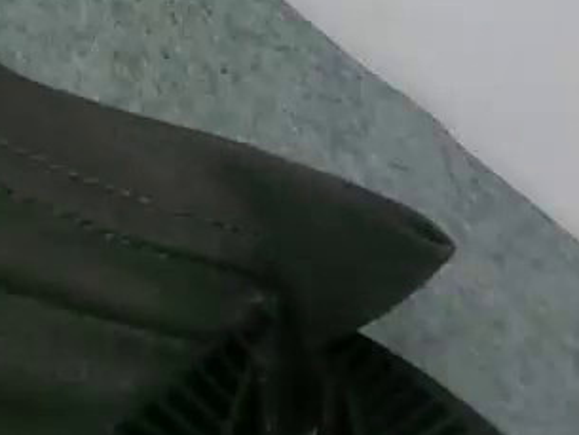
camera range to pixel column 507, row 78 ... 16.6 in
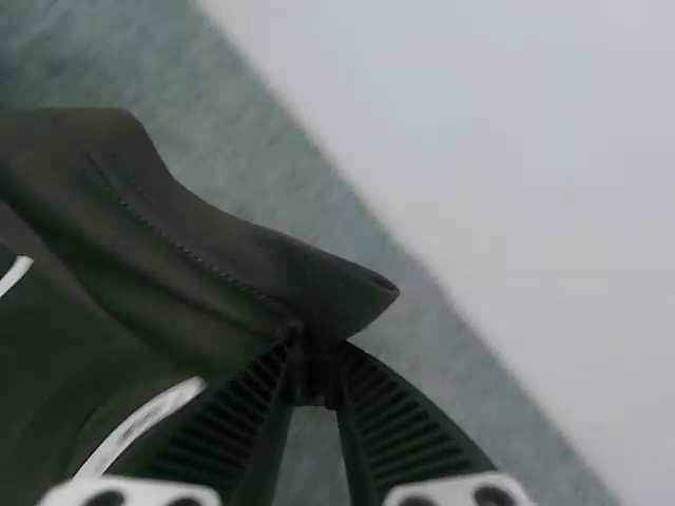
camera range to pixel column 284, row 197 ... 13.2 in
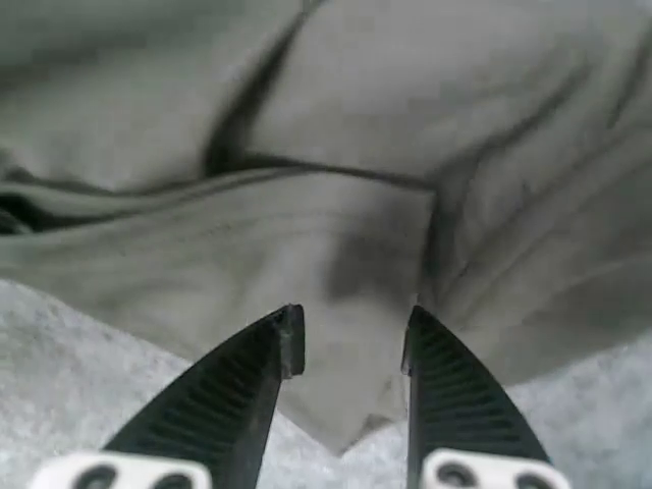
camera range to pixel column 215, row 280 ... 6.1 in
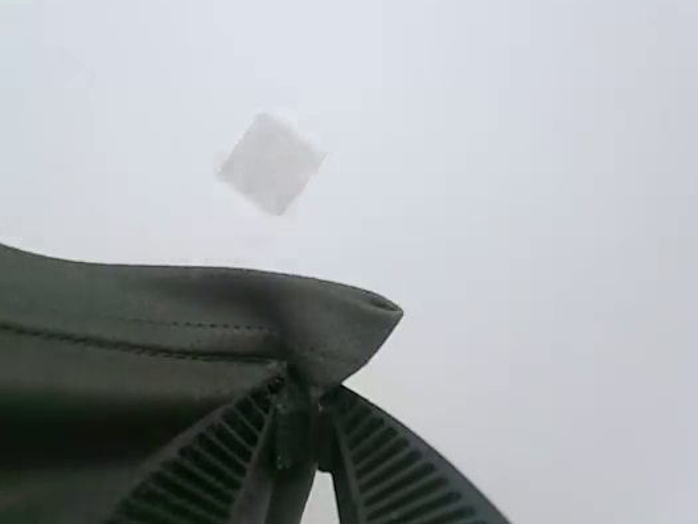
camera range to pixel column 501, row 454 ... 20.6 in
